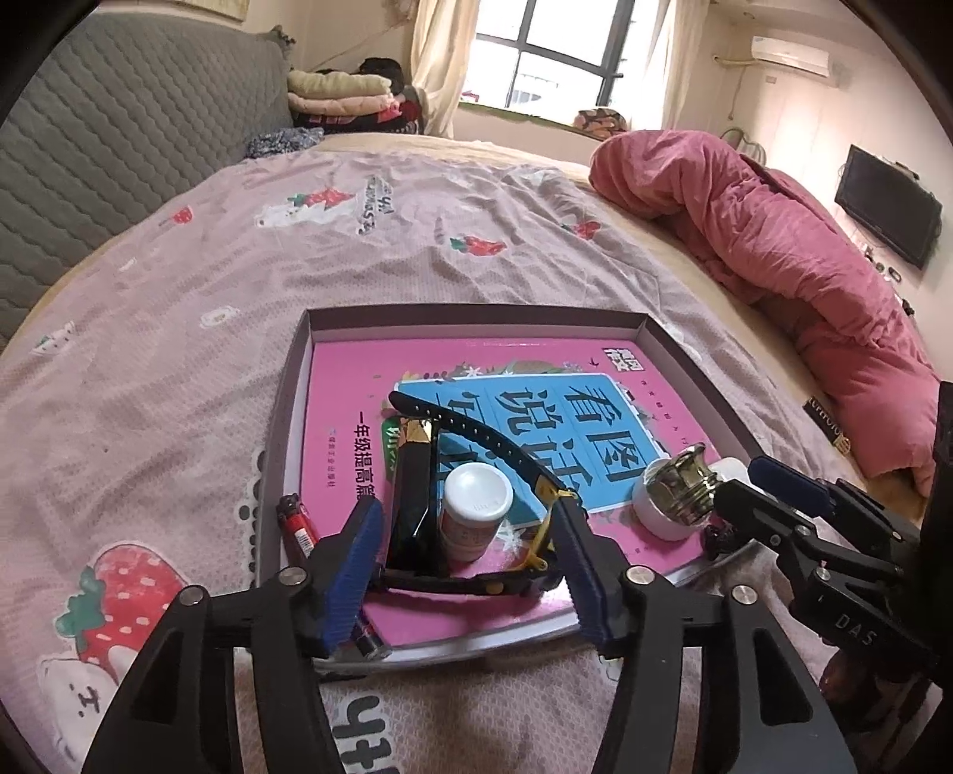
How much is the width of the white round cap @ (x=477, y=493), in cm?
~2.7 centimetres

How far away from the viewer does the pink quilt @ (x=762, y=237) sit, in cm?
~47.6 centimetres

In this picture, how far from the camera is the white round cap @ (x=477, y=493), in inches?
~5.4 inches

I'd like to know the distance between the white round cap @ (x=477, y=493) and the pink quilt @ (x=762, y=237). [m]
~0.739 metres

